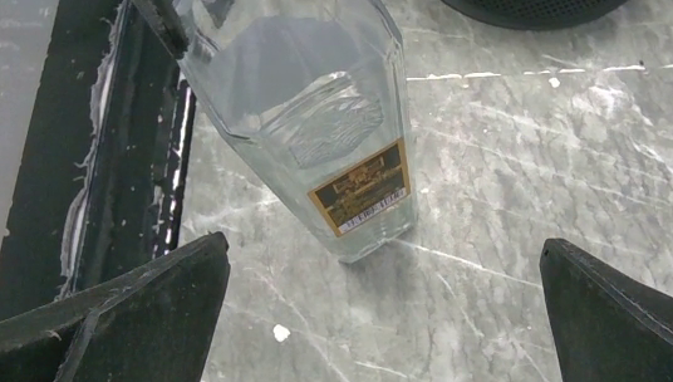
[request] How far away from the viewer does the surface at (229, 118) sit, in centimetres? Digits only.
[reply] 18.1
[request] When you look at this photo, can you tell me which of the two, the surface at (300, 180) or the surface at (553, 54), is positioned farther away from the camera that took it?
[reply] surface at (553, 54)
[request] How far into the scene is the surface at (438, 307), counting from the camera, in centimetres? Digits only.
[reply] 32.5
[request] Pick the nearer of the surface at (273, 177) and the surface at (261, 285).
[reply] surface at (273, 177)
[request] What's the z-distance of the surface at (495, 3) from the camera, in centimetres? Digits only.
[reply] 38.8
